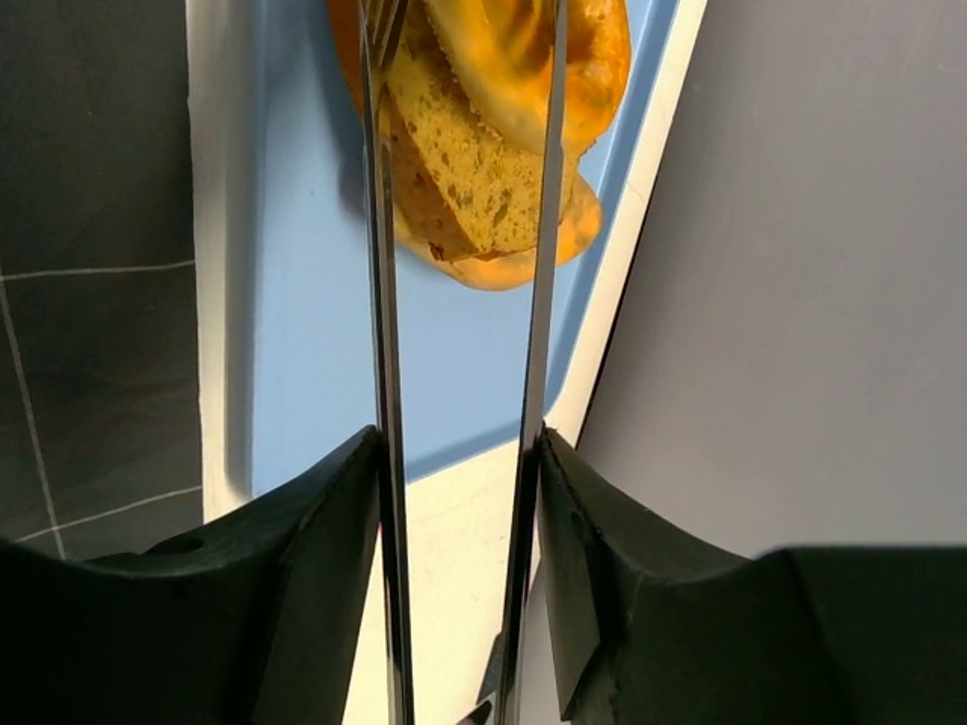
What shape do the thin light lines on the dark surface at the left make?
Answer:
They are straight lines that cross to form a grid.
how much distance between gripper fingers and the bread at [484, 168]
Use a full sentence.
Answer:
The gap from the gripper tips to the bread at [484, 168] is around 4.0 in.
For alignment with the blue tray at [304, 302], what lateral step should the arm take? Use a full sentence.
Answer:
The side-to-side move that centers the gripper on the blue tray at [304, 302] is 2.7 in left.
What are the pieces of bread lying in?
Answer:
a blue tray with a pale rim
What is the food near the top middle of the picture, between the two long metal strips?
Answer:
pieces of bread
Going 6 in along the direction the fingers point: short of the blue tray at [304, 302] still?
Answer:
no
